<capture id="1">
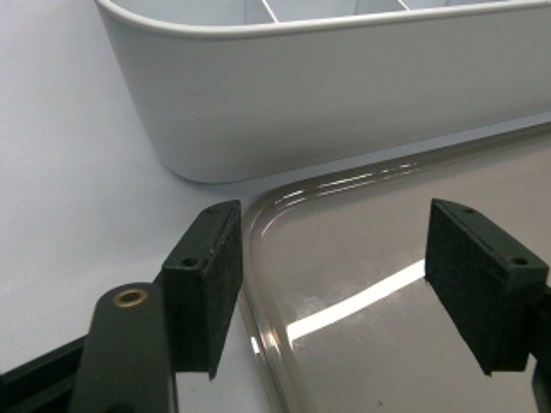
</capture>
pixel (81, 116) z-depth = 0.189 meters
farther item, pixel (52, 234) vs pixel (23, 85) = pixel (23, 85)
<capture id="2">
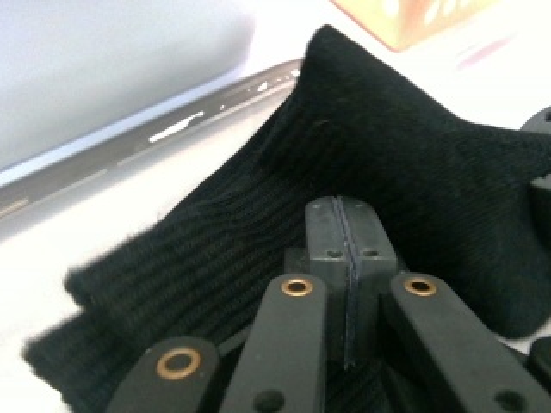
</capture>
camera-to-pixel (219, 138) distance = 0.151 meters
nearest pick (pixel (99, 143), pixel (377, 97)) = pixel (377, 97)
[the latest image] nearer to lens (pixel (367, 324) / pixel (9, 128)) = pixel (367, 324)
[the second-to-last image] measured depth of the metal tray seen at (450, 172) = 0.184 meters
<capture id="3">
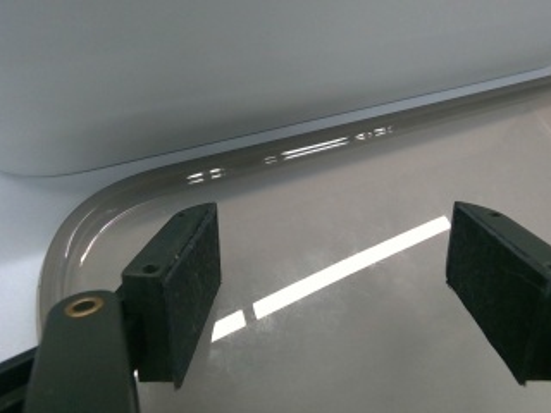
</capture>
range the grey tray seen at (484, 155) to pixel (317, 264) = 0.092 meters
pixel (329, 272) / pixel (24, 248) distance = 0.094 meters
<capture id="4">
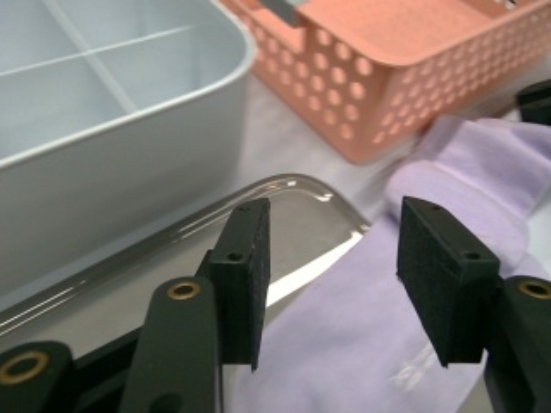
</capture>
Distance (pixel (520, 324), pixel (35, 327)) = 0.183 meters
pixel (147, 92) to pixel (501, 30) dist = 0.218 meters
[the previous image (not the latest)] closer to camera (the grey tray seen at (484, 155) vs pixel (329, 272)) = pixel (329, 272)
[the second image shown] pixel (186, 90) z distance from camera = 0.159 meters
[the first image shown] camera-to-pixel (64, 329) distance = 0.131 meters
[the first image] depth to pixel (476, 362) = 0.132 meters
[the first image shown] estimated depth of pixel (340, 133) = 0.160 meters
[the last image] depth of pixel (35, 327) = 0.166 meters
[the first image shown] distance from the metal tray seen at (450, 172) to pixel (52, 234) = 0.181 meters
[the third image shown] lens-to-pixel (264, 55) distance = 0.112 meters
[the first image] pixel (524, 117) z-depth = 0.210 meters
